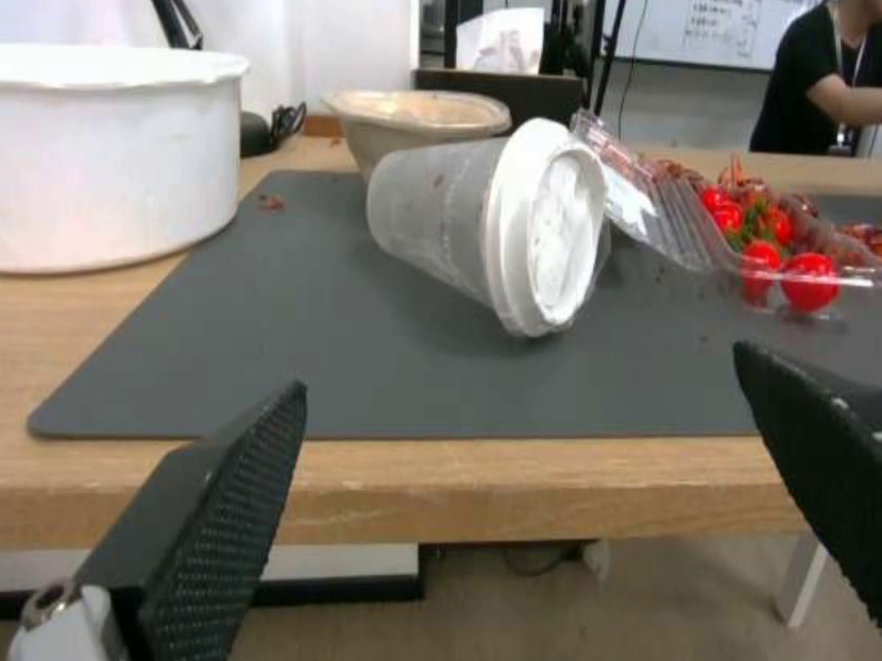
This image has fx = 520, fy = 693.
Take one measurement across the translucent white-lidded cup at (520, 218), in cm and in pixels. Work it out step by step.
Actual size: about 12.3 cm
Edges: (415, 150), (594, 267)
Apparent size = sqrt((594 - 415)^2 + (267 - 150)^2) = 214 px
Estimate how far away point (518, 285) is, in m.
0.258
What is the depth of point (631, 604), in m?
1.159
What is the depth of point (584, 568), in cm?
122.6
